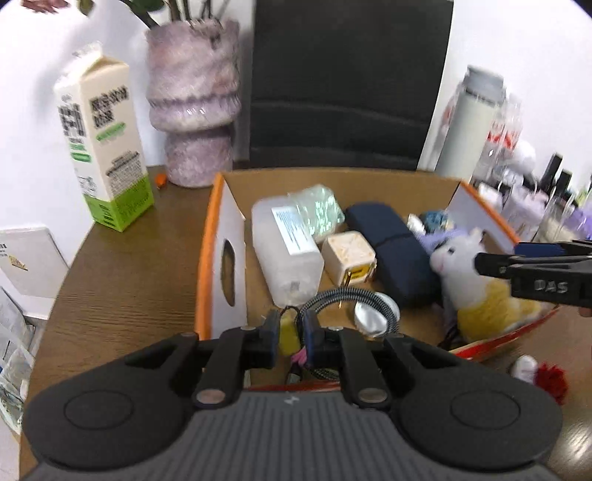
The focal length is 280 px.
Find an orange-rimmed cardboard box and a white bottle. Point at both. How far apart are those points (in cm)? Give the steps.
Orange-rimmed cardboard box: pixel (233, 294), depth ≈ 21.7 cm
White bottle: pixel (291, 259), depth ≈ 20.6 cm
Offset across the image ≈ 5.5 cm
Depth offset = 21.7 - 20.6 = 1.1 cm
Straight-line distance = √(offset across the image² + depth offset²) = √(5.5² + 1.1²) = 5.6 cm
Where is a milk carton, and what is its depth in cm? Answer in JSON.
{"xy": [95, 107], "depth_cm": 19.8}
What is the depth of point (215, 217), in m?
0.226
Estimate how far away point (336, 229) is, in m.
0.279
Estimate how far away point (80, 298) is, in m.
0.225
